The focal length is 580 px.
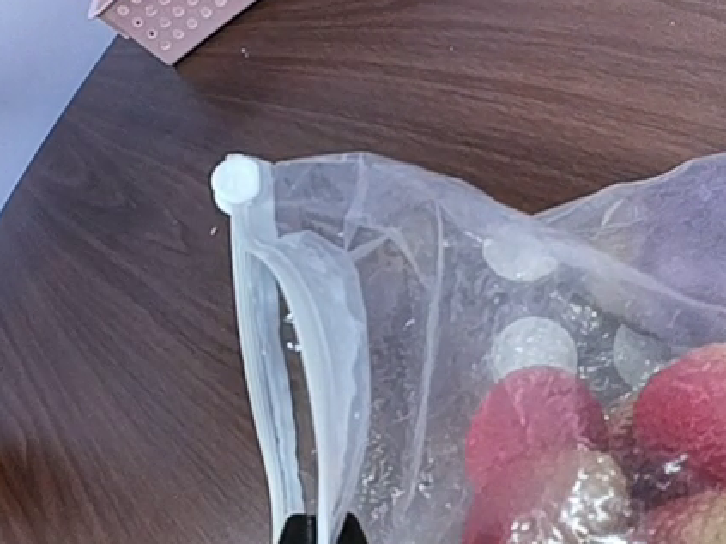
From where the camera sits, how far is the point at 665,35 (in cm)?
21.5

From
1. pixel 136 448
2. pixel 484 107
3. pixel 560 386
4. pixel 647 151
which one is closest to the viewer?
pixel 560 386

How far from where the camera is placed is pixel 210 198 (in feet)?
1.093

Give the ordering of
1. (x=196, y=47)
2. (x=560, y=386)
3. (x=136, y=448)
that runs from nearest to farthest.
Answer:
(x=560, y=386), (x=136, y=448), (x=196, y=47)

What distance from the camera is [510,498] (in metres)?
0.143

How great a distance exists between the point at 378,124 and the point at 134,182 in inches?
7.96

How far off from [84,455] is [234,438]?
0.391 ft

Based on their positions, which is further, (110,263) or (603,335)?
(110,263)

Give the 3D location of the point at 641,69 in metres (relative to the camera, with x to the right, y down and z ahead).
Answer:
(0.118, -0.082, 0.215)

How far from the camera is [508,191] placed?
227 millimetres

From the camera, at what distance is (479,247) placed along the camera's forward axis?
209 mm

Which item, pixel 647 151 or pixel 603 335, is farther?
pixel 647 151

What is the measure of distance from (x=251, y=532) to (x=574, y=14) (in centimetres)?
27.3

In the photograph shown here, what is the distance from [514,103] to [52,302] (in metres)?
0.346

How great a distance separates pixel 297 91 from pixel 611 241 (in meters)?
0.211

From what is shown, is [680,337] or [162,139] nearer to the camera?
[680,337]

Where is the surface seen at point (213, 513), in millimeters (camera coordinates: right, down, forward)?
(-64, 108, 238)

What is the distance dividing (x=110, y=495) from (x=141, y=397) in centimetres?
5.7

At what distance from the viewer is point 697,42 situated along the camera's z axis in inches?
8.05

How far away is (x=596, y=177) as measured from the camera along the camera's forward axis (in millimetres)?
210

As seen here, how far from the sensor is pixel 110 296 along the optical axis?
1.146 feet

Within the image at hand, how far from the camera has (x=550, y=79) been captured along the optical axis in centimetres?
23.9

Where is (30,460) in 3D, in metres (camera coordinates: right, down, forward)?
(-0.217, 0.129, 0.328)
